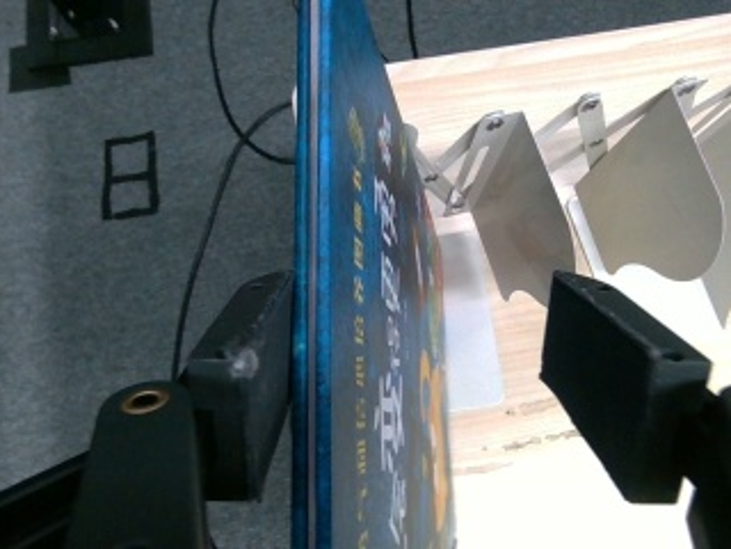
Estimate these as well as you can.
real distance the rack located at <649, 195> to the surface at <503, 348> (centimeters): 14.8
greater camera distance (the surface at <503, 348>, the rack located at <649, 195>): surface at <503, 348>
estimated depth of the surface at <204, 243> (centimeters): 106.0
